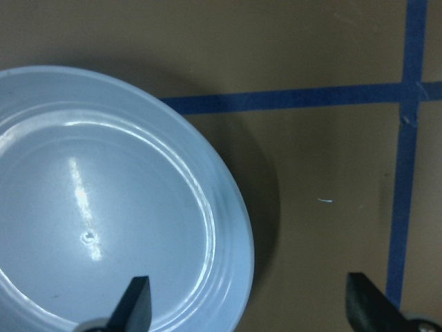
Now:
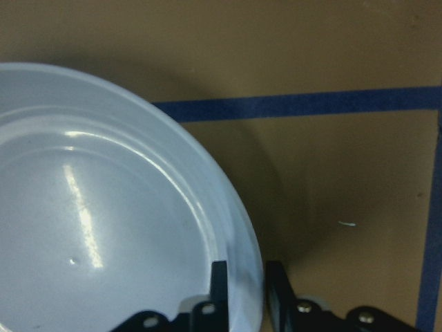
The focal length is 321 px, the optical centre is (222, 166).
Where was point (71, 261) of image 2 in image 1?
[87, 237]
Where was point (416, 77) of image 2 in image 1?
[380, 75]
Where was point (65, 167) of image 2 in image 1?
[81, 154]
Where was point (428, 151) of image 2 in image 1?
[392, 138]
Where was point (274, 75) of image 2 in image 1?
[261, 74]
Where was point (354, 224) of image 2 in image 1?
[331, 201]
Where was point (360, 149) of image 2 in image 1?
[335, 137]
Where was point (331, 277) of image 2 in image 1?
[312, 247]
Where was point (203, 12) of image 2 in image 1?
[200, 22]
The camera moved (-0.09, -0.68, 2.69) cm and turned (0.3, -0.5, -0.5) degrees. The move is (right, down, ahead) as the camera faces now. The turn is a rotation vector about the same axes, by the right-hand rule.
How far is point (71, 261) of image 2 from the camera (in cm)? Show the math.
In image 1: (87, 237)
Lens distortion: small
Corrected for the turn = (87, 237) rotated by (-0.3, 0.5, 0.5) degrees = (90, 237)
Disparity in y = 237 - 261 = -24 px
Pixels from centre = 237 - 166 = 71 px
Depth = (focal length × move down - pixels from centre × move ahead) / disparity = (321 × (-0.68) - 71 × 2.69) / (-24) = (-218.28 - 190.99) / (-24) = -409.27 / (-24) = 17.1 cm
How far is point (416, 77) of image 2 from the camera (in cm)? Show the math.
In image 1: (380, 75)
Lens distortion: small
Corrected for the turn = (380, 75) rotated by (-0.3, 0.5, 0.5) degrees = (384, 78)
Disparity in x = 384 - 416 = -32 px
Pixels from centre = 384 - 222 = 162 px
Depth = (focal length × move right - pixels from centre × move ahead) / disparity = (321 × (-0.09) - 162 × 2.69) / (-32) = (-28.89 - 435.78) / (-32) = -464.67 / (-32) = 14.5 cm
